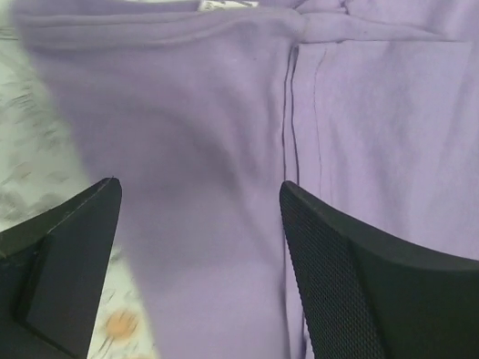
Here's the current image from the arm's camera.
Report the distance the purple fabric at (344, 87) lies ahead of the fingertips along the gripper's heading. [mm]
around 64 mm
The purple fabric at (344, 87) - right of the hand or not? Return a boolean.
true
